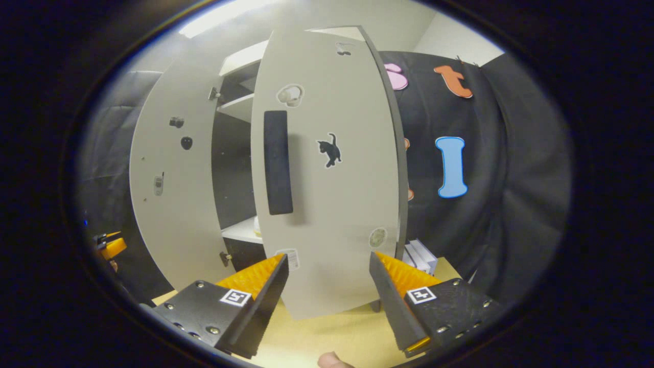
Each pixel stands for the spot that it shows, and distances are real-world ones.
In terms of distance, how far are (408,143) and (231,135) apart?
760 mm

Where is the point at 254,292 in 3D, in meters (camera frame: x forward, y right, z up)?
(0.071, -0.043, -0.070)

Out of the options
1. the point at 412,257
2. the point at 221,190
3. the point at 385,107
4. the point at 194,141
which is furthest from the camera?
the point at 221,190

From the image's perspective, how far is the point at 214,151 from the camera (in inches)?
16.92

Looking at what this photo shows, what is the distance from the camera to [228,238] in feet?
1.438

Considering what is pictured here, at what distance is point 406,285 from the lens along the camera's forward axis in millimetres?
78

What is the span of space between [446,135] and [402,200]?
0.624 meters

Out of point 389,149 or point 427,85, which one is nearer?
point 389,149

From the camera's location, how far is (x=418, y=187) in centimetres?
69.6

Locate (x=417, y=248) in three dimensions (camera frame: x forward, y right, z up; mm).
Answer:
(457, 302, -230)

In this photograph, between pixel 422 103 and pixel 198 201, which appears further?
pixel 422 103

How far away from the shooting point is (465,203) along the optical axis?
0.627 m

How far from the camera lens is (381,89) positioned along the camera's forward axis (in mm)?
271

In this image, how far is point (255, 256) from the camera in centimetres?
56.3

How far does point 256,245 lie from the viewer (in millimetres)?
587

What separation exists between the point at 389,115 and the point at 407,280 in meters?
0.311

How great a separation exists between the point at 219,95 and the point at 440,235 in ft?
3.974

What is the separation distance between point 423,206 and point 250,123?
36.33 inches

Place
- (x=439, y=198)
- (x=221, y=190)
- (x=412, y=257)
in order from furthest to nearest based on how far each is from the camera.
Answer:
(x=439, y=198) > (x=221, y=190) > (x=412, y=257)

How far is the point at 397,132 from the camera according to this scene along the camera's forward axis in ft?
0.949

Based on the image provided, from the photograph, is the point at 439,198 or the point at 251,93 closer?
the point at 251,93

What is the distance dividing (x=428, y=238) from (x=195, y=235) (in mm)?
979

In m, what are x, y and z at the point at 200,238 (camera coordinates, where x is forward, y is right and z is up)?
(0.325, -0.347, -0.157)
